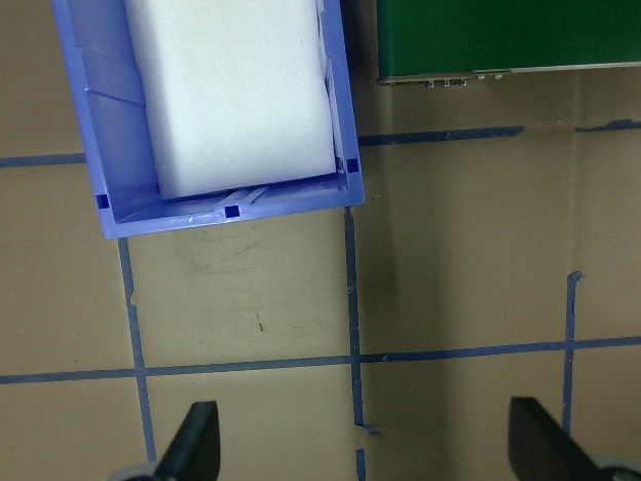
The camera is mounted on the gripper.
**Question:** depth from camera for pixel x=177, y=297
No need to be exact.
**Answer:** It's 54 cm away.

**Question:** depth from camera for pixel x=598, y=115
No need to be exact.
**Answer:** It's 49 cm away.

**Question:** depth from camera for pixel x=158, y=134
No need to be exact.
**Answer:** It's 46 cm away.

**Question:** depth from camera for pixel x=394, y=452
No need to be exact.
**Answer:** It's 57 cm away.

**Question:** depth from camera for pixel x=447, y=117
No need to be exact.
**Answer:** It's 49 cm away.

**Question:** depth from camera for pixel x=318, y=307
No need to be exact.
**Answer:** It's 54 cm away.

